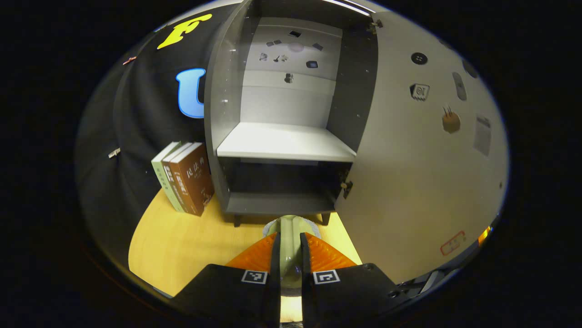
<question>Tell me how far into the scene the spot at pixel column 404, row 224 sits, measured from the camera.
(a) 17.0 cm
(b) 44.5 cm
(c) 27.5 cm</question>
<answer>a</answer>
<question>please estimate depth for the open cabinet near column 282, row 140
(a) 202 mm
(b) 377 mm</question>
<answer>b</answer>
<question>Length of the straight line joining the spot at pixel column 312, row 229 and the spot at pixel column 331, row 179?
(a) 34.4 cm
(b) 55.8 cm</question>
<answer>a</answer>
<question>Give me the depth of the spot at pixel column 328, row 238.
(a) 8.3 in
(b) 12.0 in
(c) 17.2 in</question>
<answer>c</answer>
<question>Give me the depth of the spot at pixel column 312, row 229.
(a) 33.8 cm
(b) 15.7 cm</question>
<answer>b</answer>
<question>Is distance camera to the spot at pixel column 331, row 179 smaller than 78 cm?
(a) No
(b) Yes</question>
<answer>b</answer>
